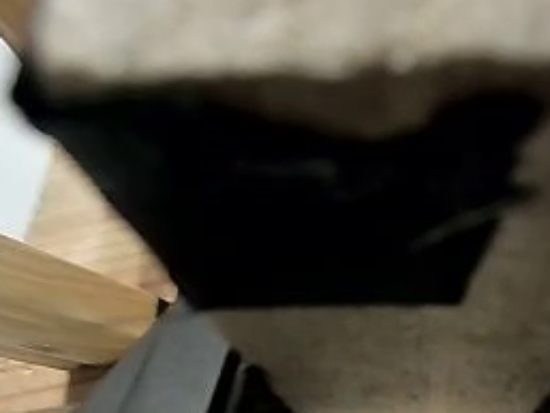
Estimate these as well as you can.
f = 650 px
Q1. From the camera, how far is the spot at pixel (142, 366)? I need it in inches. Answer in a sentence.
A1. The distance between the lens and the spot at pixel (142, 366) is 3 inches.

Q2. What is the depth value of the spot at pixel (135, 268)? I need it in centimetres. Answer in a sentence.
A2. The range from the camera to the spot at pixel (135, 268) is 27 centimetres.

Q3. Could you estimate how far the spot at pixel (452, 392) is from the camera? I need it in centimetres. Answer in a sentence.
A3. The camera sees the spot at pixel (452, 392) at a depth of 7 centimetres.

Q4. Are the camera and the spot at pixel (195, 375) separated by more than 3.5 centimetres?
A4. yep

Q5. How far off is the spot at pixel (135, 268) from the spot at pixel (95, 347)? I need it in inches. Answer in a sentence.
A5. Measured in 3D, the distance from the spot at pixel (95, 347) to the spot at pixel (135, 268) is 2 inches.

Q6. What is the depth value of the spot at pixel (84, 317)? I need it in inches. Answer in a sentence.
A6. The estimated depth of the spot at pixel (84, 317) from the camera is 8 inches.

